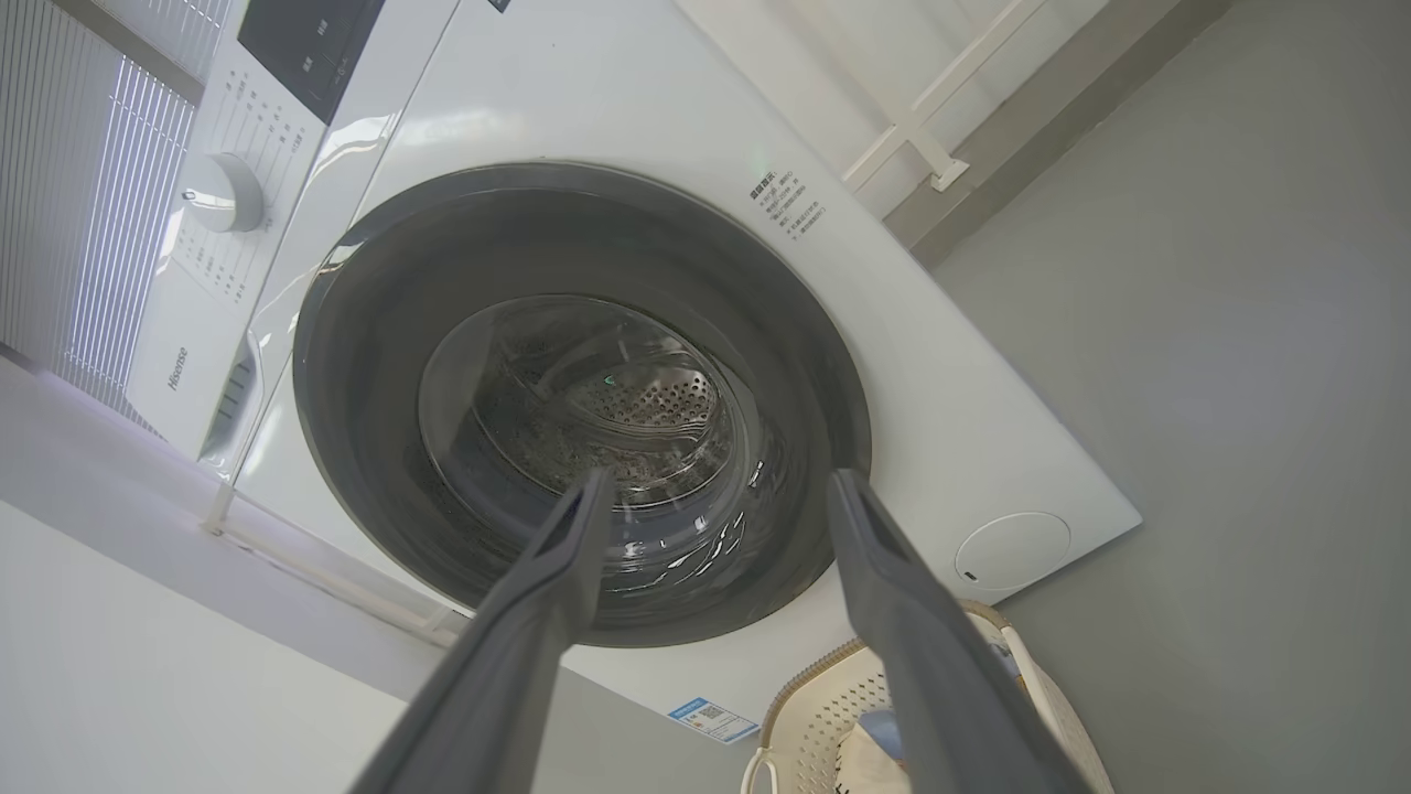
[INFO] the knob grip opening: 2.3 in
